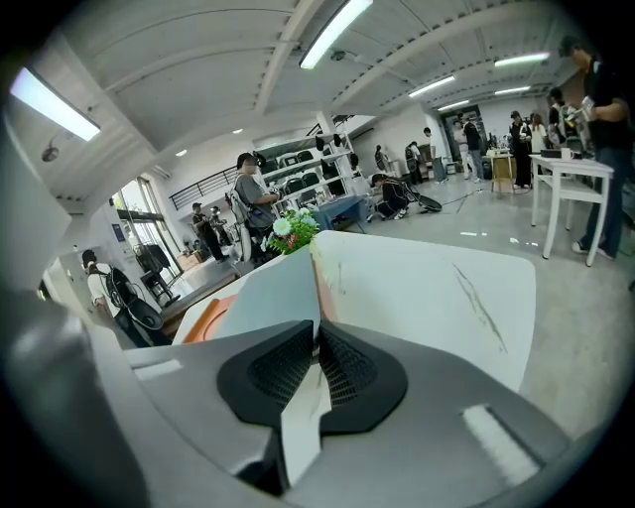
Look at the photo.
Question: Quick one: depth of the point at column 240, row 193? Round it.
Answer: Looks like 1.6 m.

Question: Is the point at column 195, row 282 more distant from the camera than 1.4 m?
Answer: yes

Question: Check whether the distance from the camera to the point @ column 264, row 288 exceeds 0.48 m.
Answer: no

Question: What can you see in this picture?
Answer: A fisheye view shows my gripper over a white table with flowers beyond it, in a large bright room where people stand around tables and shelves.

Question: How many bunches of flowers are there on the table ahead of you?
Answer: Just one.

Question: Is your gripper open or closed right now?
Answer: My gripper looks closed or nearly so, with the tips of its fingers together.

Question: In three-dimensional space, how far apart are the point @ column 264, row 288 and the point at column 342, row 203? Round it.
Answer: They're about 1.9 m apart.

